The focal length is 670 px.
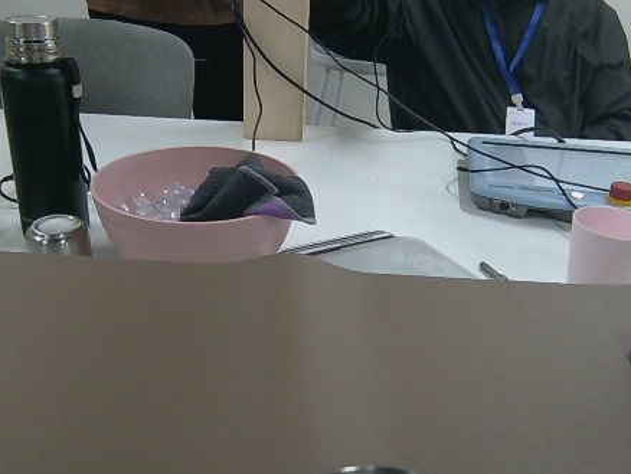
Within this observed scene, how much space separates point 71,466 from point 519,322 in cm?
27.6

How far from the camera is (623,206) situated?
0.795 meters

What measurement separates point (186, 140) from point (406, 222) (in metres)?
0.406

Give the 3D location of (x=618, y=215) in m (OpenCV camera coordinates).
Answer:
(0.294, -0.021, 0.657)

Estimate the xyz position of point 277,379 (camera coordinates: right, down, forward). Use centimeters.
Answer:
(-2.1, 7.8, 36.4)

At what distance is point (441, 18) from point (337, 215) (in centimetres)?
68.4

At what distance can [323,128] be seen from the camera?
112.6 centimetres

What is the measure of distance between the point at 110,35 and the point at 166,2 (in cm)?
19.4

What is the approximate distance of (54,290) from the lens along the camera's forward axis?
0.431 m

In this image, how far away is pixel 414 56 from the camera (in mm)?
1323

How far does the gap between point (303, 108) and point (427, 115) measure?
40.8 cm

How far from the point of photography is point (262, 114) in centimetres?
103.8

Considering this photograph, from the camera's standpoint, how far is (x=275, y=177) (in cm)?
60.0

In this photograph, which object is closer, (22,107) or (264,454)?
(264,454)

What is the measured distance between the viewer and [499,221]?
826mm

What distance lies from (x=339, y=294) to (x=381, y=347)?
61mm

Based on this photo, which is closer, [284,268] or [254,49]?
[284,268]

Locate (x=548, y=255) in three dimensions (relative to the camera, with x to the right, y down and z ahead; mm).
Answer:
(256, 21, 745)

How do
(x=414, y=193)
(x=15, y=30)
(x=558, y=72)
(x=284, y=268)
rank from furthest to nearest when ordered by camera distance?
(x=558, y=72) → (x=414, y=193) → (x=15, y=30) → (x=284, y=268)

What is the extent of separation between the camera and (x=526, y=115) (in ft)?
4.295

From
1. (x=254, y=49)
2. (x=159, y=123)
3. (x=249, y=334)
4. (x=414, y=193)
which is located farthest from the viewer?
(x=159, y=123)

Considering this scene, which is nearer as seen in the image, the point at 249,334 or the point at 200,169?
the point at 249,334

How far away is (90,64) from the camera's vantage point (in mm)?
1174
